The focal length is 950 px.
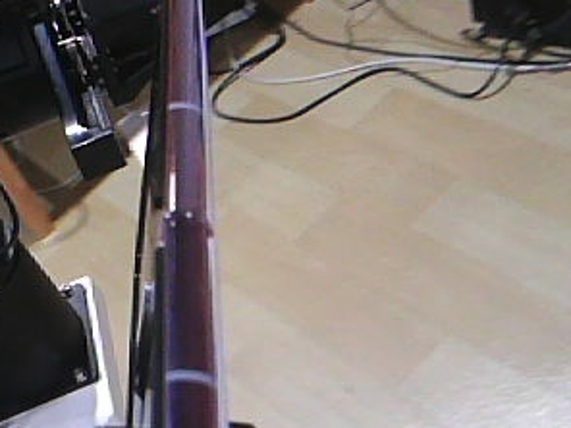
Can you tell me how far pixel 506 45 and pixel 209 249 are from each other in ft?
5.853

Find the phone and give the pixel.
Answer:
[188, 213]

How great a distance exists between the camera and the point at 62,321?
625mm

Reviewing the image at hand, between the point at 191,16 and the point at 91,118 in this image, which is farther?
the point at 91,118

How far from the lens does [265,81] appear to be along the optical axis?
6.700ft

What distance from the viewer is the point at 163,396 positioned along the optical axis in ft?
0.352

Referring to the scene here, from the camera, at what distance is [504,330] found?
142.0 centimetres

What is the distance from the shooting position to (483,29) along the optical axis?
1859 mm

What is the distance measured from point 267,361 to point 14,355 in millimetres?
894

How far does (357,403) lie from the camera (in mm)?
1382

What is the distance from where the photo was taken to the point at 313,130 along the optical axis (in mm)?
1802

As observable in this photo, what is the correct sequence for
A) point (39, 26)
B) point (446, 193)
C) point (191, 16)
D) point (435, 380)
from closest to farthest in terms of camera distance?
point (191, 16)
point (39, 26)
point (435, 380)
point (446, 193)

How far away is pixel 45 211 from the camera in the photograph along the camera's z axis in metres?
1.949

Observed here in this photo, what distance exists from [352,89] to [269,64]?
29.0 centimetres

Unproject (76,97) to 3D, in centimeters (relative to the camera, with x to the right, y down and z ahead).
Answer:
(-9.8, -5.6, 45.0)

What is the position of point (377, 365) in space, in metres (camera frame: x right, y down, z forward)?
(0.134, 0.222, 1.421)

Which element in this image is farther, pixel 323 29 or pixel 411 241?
pixel 323 29
